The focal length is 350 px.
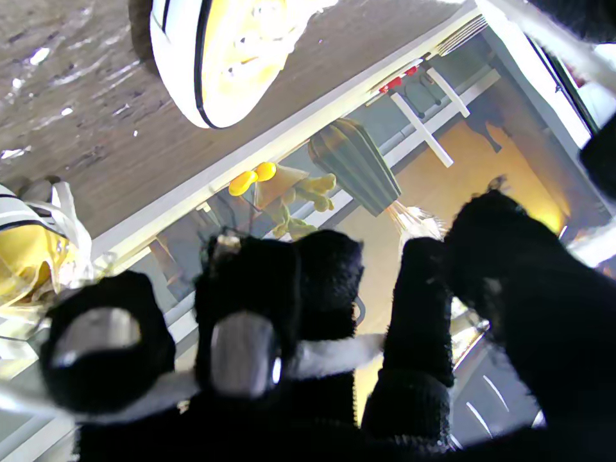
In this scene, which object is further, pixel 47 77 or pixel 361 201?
pixel 361 201

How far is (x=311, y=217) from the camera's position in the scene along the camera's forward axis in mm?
592

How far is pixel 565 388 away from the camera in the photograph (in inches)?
2.17

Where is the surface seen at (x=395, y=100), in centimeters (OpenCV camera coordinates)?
(16.6, -25.2, 70.6)

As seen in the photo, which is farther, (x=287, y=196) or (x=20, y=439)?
(x=287, y=196)

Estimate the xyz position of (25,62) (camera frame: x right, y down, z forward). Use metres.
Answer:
(-0.117, -0.070, 0.133)

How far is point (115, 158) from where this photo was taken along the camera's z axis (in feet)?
0.896

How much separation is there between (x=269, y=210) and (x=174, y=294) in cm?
19.7

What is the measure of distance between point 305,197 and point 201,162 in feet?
0.642

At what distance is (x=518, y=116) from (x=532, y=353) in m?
0.907

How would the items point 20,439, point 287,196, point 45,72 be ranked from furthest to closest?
point 287,196 → point 20,439 → point 45,72

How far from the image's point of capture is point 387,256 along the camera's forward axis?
0.631 meters

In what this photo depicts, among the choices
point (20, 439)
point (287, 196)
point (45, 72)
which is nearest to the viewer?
point (45, 72)

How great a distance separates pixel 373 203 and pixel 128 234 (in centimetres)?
41.0

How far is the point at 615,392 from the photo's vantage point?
0.051 metres

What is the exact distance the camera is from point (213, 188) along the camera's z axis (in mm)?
530

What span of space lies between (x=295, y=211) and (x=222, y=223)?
0.407ft

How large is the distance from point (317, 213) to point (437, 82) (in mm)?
402

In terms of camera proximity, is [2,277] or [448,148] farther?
[448,148]

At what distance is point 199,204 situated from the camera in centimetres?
52.4

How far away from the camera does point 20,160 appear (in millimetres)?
188

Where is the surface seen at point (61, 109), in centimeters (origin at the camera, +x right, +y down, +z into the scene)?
(-13.3, -6.6, 17.6)

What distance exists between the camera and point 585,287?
59mm
